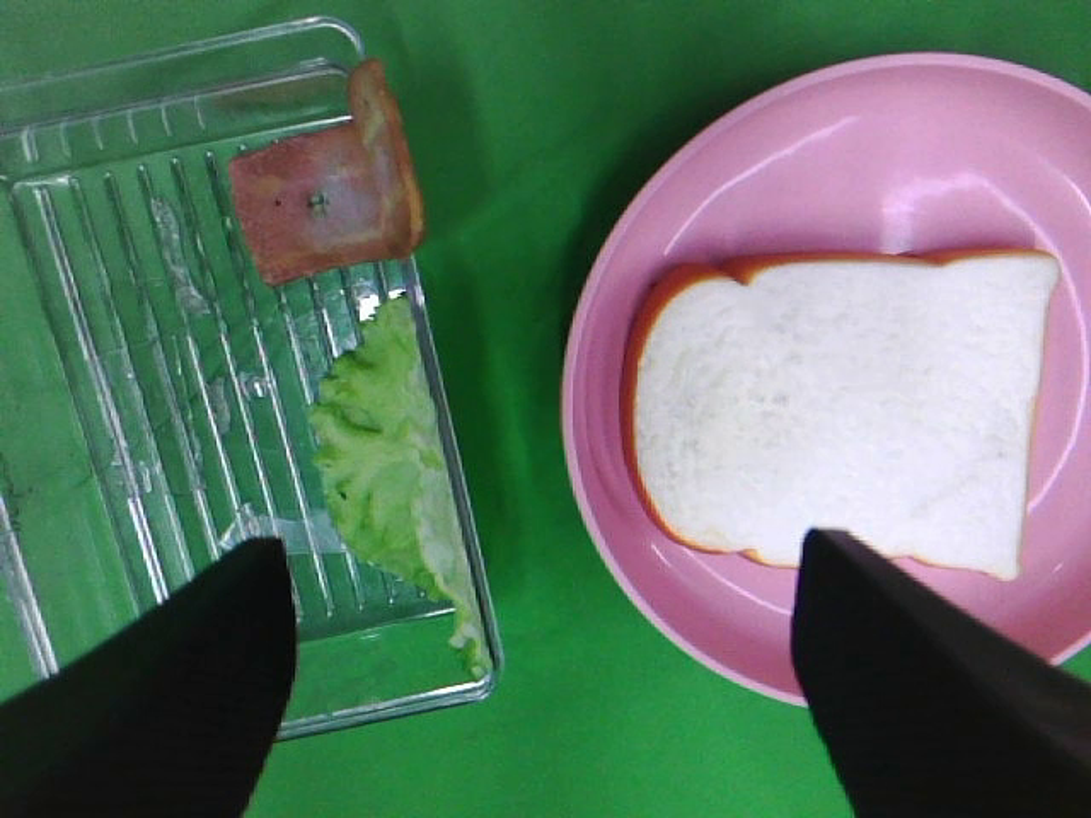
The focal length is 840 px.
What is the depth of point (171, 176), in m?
0.27
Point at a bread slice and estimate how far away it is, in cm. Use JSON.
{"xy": [854, 392], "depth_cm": 26.3}
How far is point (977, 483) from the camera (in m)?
0.27
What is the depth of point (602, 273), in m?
0.25
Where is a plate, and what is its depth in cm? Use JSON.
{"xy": [904, 152], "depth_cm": 26.7}
